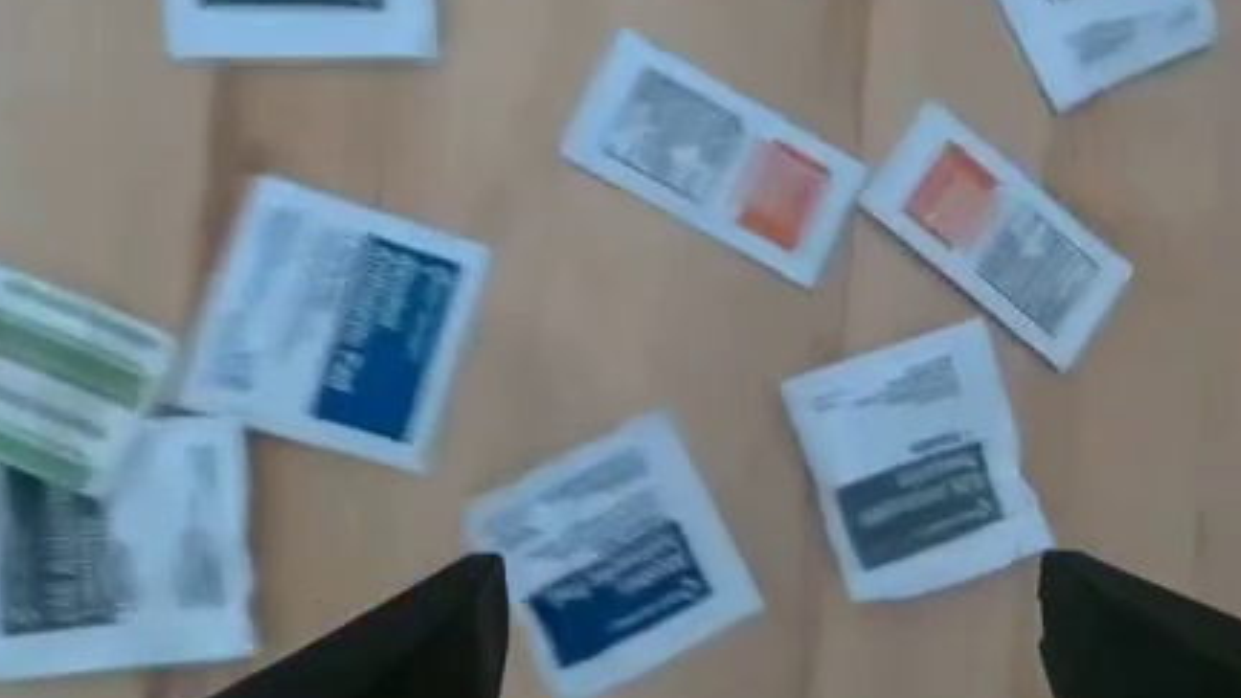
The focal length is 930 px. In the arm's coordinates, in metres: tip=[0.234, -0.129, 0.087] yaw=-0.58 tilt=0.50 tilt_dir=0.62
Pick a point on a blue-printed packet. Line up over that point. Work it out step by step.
Blue-printed packet: pixel (604, 529)
Where the gripper would land: (663, 576)
Error right in the image ≈ -0.012 m
Error up in the image ≈ 0.010 m
Image right, in the arm's axes = (cos(yaw), sin(yaw)) = (cos(-0.58), sin(-0.58)) = (0.836, -0.548)
Image up, in the arm's axes = (-sin(yaw), cos(yaw)) = (0.548, 0.836)
Move = error right × image right + error up × image up = -0.012 × (0.836, -0.548) + 0.010 × (0.548, 0.836) = (-0.005, 0.015) m
Goal = tip + move = (0.234, -0.129) + (-0.005, 0.015) = (0.229, -0.114) m
Length of the move = √((-0.005)² + 0.015²) = 0.016 m
Lined up before moving (within 0.02 m)? 0.016 < 0.02, so yes
